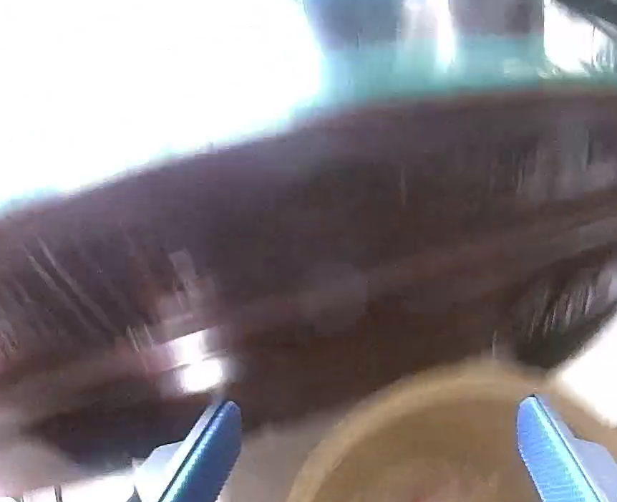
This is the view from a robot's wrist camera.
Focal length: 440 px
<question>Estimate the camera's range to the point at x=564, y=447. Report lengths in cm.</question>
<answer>8.0 cm</answer>
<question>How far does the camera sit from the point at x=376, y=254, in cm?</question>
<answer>22.6 cm</answer>
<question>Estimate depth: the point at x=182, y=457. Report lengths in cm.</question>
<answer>8.7 cm</answer>
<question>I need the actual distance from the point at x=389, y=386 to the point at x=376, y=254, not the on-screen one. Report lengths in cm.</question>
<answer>14.1 cm</answer>
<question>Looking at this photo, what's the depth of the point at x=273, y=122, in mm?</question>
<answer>137 mm</answer>
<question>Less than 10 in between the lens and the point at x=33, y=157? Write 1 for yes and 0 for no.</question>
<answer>1</answer>
